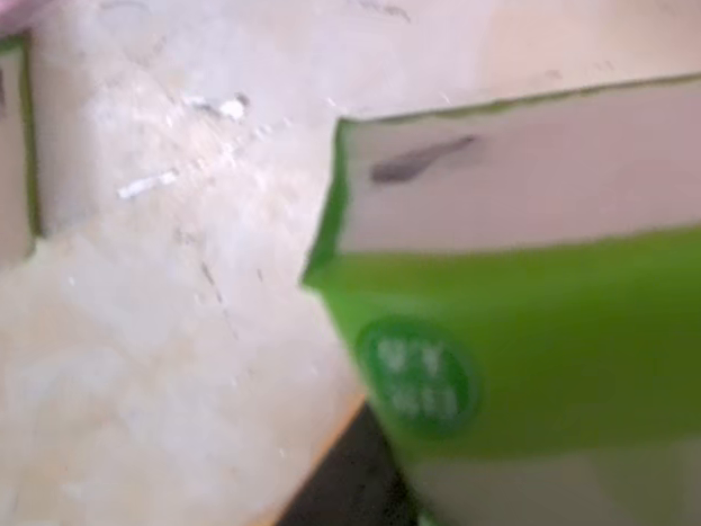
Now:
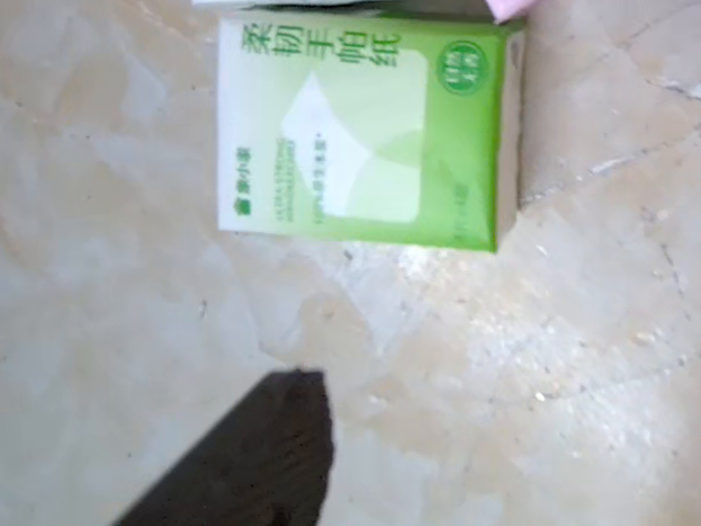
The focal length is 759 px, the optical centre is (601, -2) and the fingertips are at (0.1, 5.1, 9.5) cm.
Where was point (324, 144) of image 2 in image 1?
out of view
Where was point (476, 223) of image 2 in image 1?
out of view
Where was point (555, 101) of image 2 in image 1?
[71, 123]
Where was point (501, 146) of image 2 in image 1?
out of view
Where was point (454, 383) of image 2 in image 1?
out of view
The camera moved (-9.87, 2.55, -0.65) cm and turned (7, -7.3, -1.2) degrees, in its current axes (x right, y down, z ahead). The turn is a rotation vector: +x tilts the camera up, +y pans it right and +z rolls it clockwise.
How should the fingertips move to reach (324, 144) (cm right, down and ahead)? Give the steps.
In image 1: out of view, so can't triangulate
Depth: about 19.1 cm
Right of the camera: about -7.0 cm
Down from the camera: about 3.4 cm
From the fingertips = (right, down, depth) - fingertips = (-7.0, 3.4, 19.1) - (0.1, 5.1, 9.5) = (-7.1, -1.7, 9.6) cm
Would closing now pinch that exact spot? no
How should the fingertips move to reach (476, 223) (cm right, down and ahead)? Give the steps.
In image 1: out of view, so can't triangulate
Depth: about 18.7 cm
Right of the camera: about -3.1 cm
Down from the camera: about 5.2 cm
From the fingertips = (right, down, depth) - fingertips = (-3.1, 5.2, 18.7) - (0.1, 5.1, 9.5) = (-3.2, 0.1, 9.2) cm
Would closing now pinch that exact spot? no
